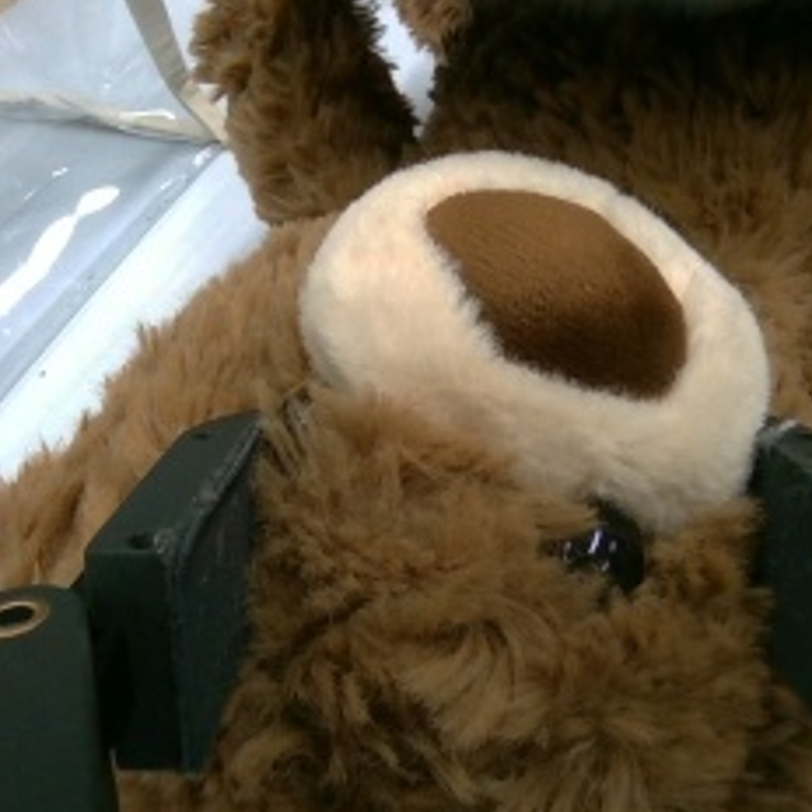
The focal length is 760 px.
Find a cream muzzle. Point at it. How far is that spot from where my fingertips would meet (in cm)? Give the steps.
Where the fingertips would meet: pixel (491, 463), depth ~ 11.4 cm
Cream muzzle: pixel (540, 309), depth ~ 9.0 cm
Ahead = object depth - fingertip depth = 9.0 - 11.4 = -2.4 cm
Right of the fingertips ~ 0.4 cm
Down from the fingertips ~ -2.0 cm
Straight-line distance = sqrt(ahead**2 + right**2 + down**2) = sqrt((-2.4)**2 + 0.4**2 + (-2.0)**2) = 3.1 cm
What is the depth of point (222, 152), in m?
0.313
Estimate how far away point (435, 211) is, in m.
0.098
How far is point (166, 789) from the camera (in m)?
0.081
